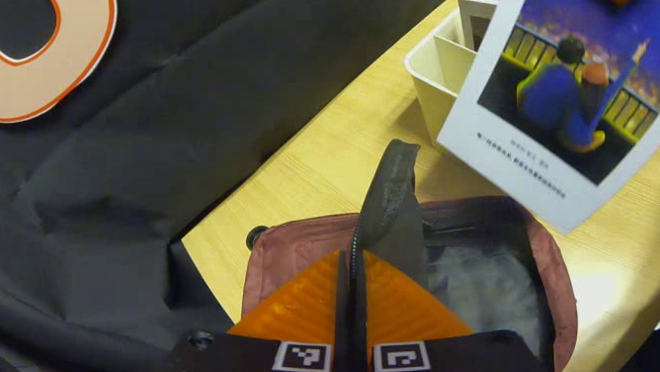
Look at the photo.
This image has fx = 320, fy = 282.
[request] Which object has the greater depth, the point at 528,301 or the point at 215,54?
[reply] The point at 215,54.
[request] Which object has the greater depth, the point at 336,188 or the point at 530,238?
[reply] The point at 336,188.
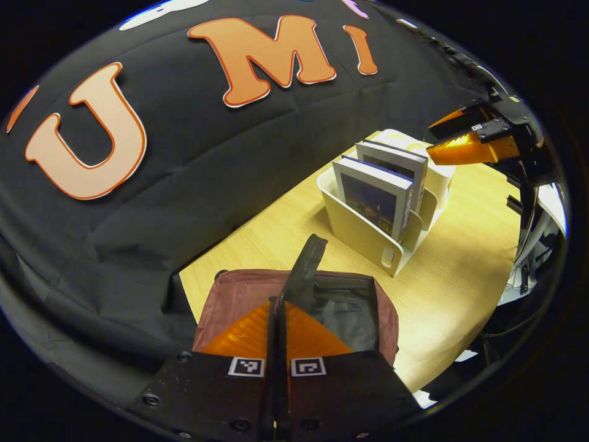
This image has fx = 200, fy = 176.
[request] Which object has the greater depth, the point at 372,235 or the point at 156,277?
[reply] The point at 156,277.
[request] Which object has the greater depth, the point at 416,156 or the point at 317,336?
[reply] The point at 416,156.
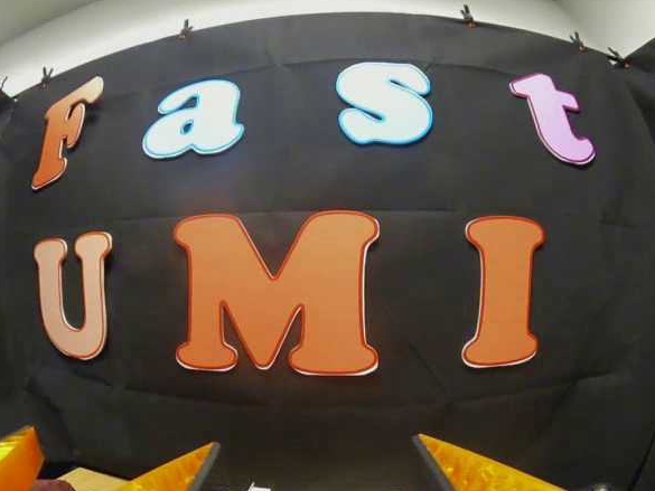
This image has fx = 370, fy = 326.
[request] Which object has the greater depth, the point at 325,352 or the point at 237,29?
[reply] The point at 237,29.
